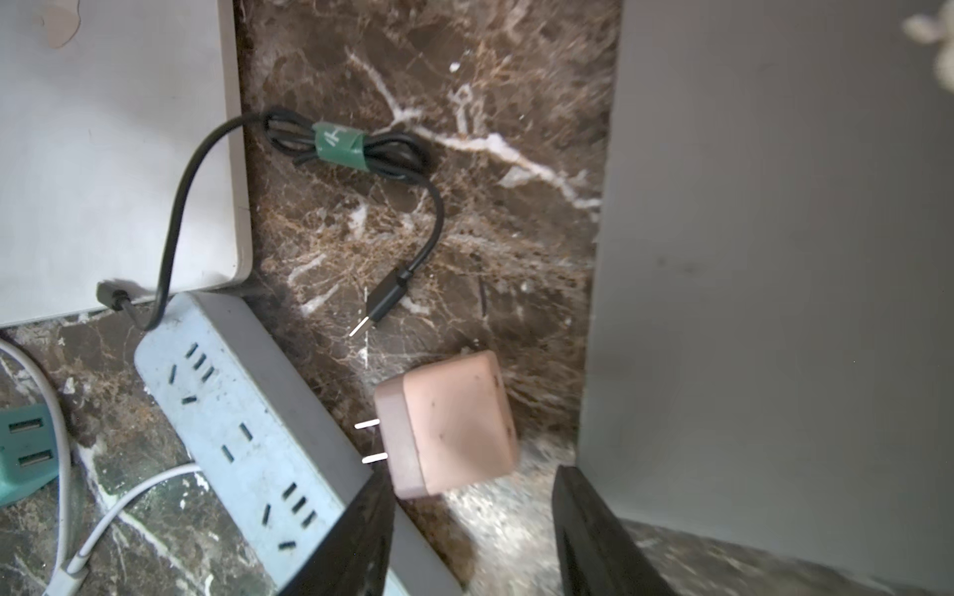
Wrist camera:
Along the gripper's pointing direction, the pale grey power strip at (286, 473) lies ahead of the fingertips by 2.5 cm.
Lining my fingers up with the pale grey power strip takes a sideways move of 7.4 cm to the left.
